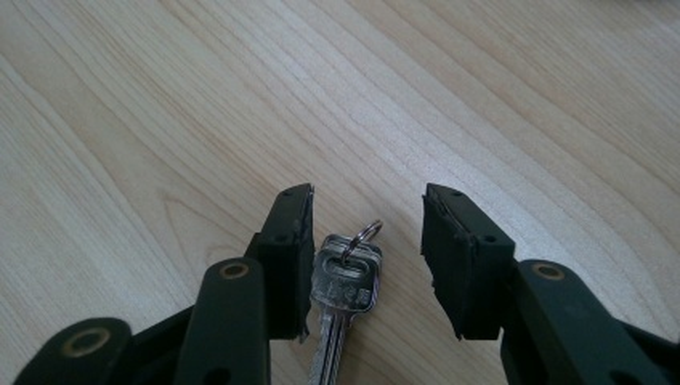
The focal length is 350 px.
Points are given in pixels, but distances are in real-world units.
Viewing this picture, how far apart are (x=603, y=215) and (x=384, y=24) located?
4.39 inches

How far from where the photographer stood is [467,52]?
0.457 feet

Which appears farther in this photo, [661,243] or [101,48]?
[101,48]

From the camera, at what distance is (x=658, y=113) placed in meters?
0.130

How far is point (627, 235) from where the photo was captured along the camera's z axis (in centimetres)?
12.5

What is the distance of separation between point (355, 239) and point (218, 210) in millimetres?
57

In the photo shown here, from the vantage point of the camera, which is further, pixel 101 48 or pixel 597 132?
pixel 101 48

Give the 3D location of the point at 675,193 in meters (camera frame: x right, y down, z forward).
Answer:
(0.122, 0.000, 0.125)

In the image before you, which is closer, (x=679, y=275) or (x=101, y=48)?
(x=679, y=275)

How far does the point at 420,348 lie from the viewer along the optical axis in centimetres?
12.5

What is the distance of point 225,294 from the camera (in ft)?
0.204

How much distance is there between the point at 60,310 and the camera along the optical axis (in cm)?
13.8

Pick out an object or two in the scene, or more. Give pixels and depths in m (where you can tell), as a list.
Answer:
- thin metal split ring [364,235]
- keys [345,281]: 0.119 m
- light wooden table [161,121]: 0.146 m

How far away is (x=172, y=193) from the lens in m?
0.141

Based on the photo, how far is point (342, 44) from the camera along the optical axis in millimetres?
144

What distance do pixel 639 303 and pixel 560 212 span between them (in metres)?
0.040

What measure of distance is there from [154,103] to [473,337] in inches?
5.80

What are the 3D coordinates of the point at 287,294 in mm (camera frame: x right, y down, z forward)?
(-11, 22, 75)
